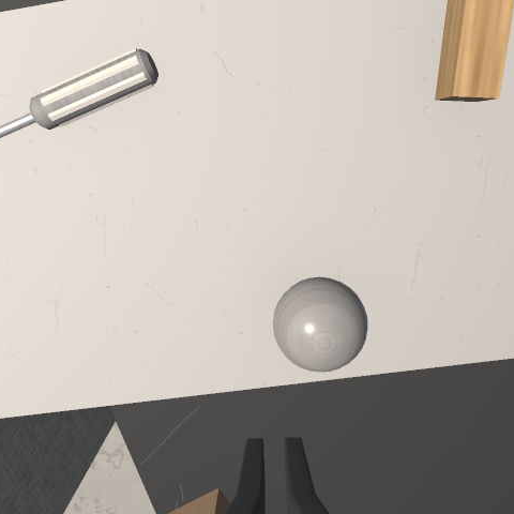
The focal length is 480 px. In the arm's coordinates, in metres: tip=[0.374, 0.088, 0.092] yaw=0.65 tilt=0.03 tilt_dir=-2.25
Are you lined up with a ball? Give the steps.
Ball: pixel (320, 324)
Where the gripper would land: (276, 293)
Error right in the picture ~ 0.024 m
Error up in the picture ~ -0.001 m
Picture right, in the arm's axes = (cos(yaw), sin(yaw)) = (cos(0.65), sin(0.65)) = (0.796, 0.605)
Picture up, in the arm's axes = (-sin(yaw), cos(yaw)) = (-0.605, 0.796)
Move = error right * picture right + error up * picture up = 0.024 * (0.796, 0.605) + (-0.001) * (-0.605, 0.796) = (0.020, 0.014) m
New position = tip + move = (0.374, 0.088) + (0.020, 0.014) = (0.394, 0.102) m
Length of the move = sqrt(0.020**2 + 0.014**2) = 0.024 m
Lined up (within 0.02 m)? 0.024 >= 0.02, so no
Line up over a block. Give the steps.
Block: pixel (473, 49)
Where the gripper would land: (276, 293)
Error right in the picture ~ 0.107 m
Error up in the picture ~ 0.140 m
Picture right, in the arm's axes = (cos(yaw), sin(yaw)) = (cos(0.65), sin(0.65)) = (0.796, 0.605)
Picture up, in the arm's axes = (-sin(yaw), cos(yaw)) = (-0.605, 0.796)
Move = error right * picture right + error up * picture up = 0.107 * (0.796, 0.605) + 0.140 * (-0.605, 0.796) = (0.000, 0.176) m
New position = tip + move = (0.374, 0.088) + (0.000, 0.176) = (0.374, 0.264) m
Length of the move = sqrt(0.000**2 + 0.176**2) = 0.176 m
Lined up before moving (within 0.02 m)? 0.176 >= 0.02, so no
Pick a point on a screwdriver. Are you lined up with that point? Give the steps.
Screwdriver: pixel (80, 95)
Where the gripper would land: (276, 293)
Error right in the picture ~ -0.106 m
Error up in the picture ~ 0.126 m
Picture right, in the arm's axes = (cos(yaw), sin(yaw)) = (cos(0.65), sin(0.65)) = (0.796, 0.605)
Picture up, in the arm's axes = (-sin(yaw), cos(yaw)) = (-0.605, 0.796)
Move = error right * picture right + error up * picture up = -0.106 * (0.796, 0.605) + 0.126 * (-0.605, 0.796) = (-0.161, 0.036) m
New position = tip + move = (0.374, 0.088) + (-0.161, 0.036) = (0.213, 0.124) m
Length of the move = sqrt((-0.161)**2 + 0.036**2) = 0.165 m
Lined up (within 0.02 m)? 0.165 >= 0.02, so no
